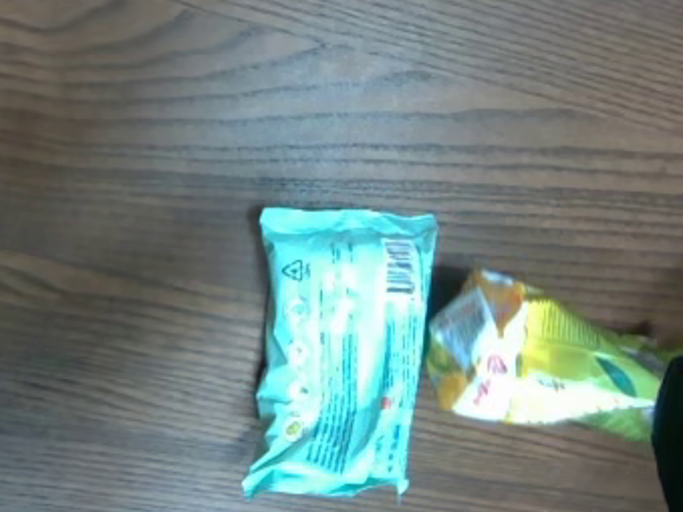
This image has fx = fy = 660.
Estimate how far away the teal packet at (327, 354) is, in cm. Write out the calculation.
Physical size ≈ 6.9 cm
Edges: (266, 350), (420, 361)
Apparent size = sqrt((420 - 266)^2 + (361 - 350)^2) = 154 px
Distance = focal length * physical size / apparent size = 660 * 6.9 / 154 = 29.6 cm
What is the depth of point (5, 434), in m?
0.287
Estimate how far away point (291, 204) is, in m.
0.307
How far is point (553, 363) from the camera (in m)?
0.272
